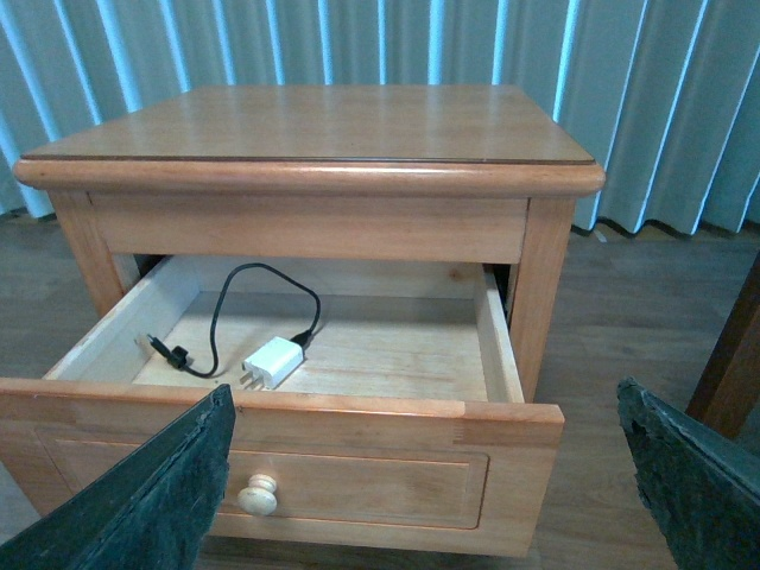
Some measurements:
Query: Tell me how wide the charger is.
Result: 5.0 cm.
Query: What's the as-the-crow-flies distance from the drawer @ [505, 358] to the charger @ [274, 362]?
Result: 20.9 cm.
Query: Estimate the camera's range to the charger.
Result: 43.9 cm.
